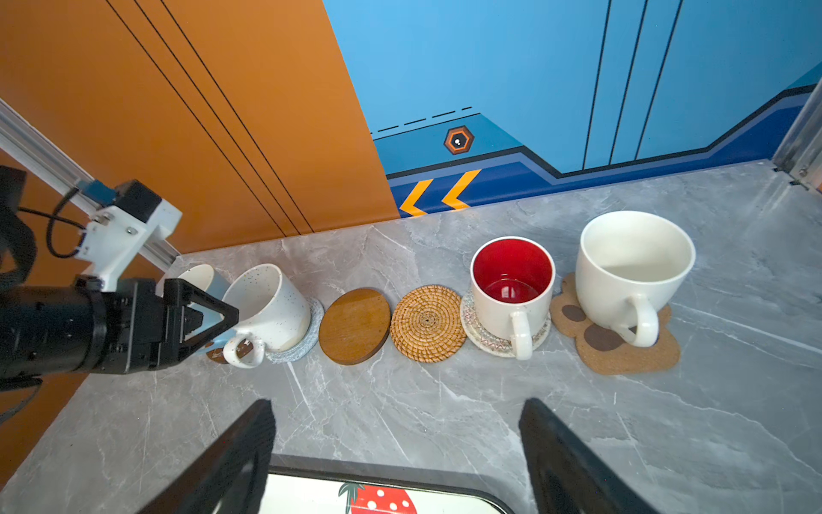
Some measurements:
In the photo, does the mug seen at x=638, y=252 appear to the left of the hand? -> no
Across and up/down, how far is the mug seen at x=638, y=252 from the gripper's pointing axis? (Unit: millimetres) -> 245 mm to the right; 48 mm down
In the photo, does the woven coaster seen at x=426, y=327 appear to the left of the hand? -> no
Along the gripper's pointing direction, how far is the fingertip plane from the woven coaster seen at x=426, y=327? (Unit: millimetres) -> approx. 237 mm
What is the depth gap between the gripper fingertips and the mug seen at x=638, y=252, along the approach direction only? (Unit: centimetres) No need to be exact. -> approx. 20 cm
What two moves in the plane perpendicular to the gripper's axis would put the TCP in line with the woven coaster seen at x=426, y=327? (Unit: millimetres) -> 38 mm to the right; 173 mm down
